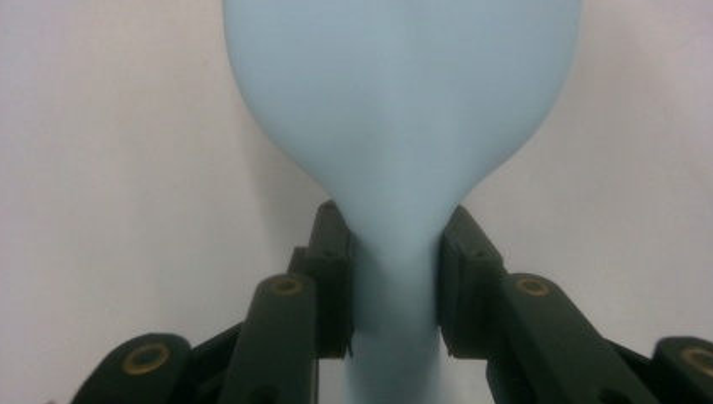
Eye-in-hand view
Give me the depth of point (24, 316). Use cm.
It's 15.1 cm away.

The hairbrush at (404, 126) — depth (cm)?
7.1 cm from the camera.

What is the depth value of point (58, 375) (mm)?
Depth: 148 mm.

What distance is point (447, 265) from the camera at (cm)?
About 8.1 cm.

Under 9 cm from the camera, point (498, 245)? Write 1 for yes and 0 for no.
0

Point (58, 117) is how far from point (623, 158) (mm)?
Straight line: 234 mm.

